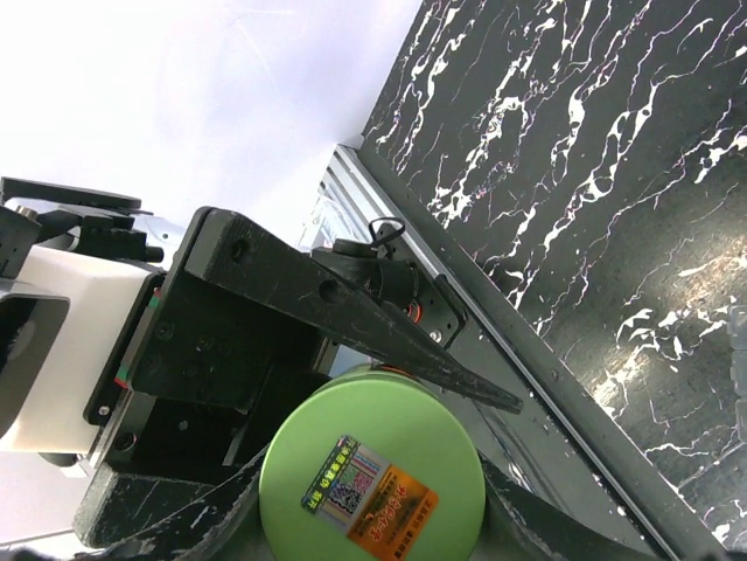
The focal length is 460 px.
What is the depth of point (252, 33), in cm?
61.5
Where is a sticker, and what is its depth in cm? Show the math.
Pixel: (377, 505)
Opposite edges: (321, 470), (419, 533)
Size in the image = √((419 - 321)² + (533 - 470)²) = 117 px
Actual size ≈ 2.3 cm
Depth = focal length · actual size / size in the image = 460 · 2.3 / 117 = 9.0 cm
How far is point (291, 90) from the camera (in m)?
0.693
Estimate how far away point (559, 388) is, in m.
0.406
